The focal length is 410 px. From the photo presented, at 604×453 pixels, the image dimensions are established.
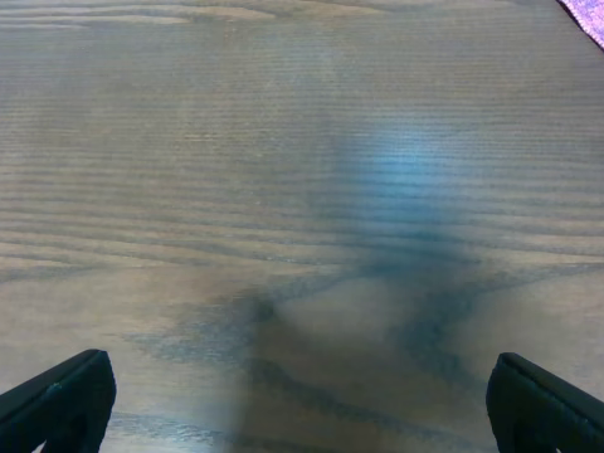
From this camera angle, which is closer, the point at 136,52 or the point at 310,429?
the point at 310,429

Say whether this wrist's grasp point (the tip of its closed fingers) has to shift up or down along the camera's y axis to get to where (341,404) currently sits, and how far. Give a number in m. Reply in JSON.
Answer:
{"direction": "down", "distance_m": 0.041}

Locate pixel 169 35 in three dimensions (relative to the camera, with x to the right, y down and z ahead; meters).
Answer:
(-0.091, -0.130, 0.277)

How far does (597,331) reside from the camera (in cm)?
17.7

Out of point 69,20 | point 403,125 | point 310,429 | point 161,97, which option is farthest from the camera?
point 69,20

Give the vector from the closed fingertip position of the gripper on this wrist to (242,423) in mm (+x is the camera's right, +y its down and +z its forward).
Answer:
(-23, 49, 75)

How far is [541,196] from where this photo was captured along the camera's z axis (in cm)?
20.6

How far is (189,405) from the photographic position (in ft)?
0.572

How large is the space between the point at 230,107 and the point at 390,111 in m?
0.094

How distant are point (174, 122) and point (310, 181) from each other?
0.092 m

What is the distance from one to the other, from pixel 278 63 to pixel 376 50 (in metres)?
0.062

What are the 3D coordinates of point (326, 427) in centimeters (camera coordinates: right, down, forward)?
(1.0, 8.3, 16.7)

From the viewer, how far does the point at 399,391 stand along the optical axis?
0.171 meters

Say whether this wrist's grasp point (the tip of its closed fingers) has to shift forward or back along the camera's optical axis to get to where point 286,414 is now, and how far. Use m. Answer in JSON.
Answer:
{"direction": "forward", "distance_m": 0.075}

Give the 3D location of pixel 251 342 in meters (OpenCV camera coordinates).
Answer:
(-0.023, 0.052, 0.184)

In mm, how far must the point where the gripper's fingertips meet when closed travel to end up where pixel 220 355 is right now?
97

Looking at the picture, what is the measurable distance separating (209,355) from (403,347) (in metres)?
0.086

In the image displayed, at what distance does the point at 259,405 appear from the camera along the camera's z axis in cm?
17.3

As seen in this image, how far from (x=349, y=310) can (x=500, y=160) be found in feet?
0.377

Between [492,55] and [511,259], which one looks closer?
[511,259]

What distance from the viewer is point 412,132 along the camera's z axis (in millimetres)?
228

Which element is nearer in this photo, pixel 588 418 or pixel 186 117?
pixel 588 418

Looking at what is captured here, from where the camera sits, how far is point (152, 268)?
203 millimetres

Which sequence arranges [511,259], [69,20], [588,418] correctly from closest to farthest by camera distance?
[588,418] < [511,259] < [69,20]

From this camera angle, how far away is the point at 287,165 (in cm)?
22.4

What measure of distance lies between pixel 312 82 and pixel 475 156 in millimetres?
104

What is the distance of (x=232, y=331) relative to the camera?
0.613 feet
